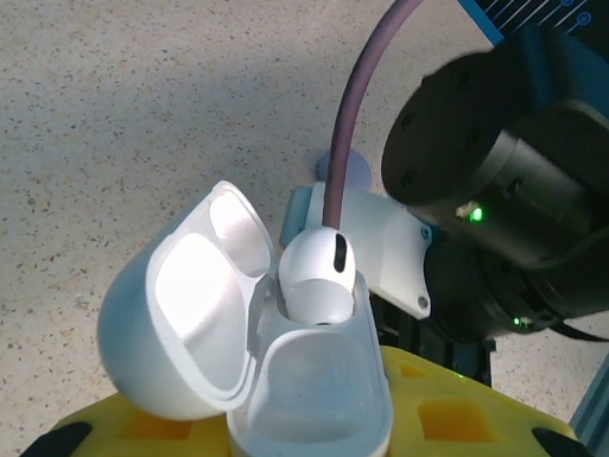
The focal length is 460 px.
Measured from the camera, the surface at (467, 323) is 22 centimeters away.
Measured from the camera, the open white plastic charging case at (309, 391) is 7 centimeters away.
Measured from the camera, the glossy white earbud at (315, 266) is 9 centimeters away.
